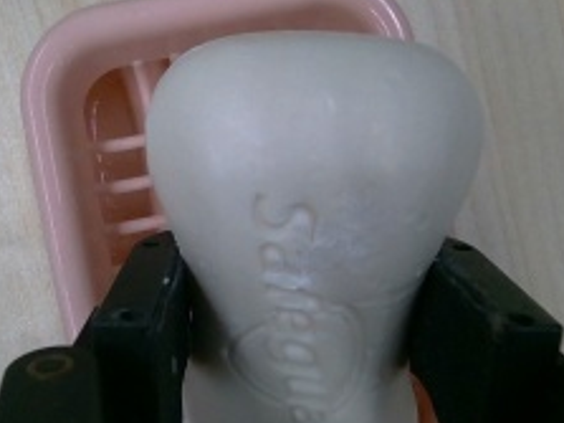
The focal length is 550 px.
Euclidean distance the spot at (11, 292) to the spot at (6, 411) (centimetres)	9
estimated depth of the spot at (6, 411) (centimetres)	6
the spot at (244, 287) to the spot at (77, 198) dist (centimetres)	5
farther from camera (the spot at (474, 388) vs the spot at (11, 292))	spot at (11, 292)
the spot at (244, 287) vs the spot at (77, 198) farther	spot at (77, 198)
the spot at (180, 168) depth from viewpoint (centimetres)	8
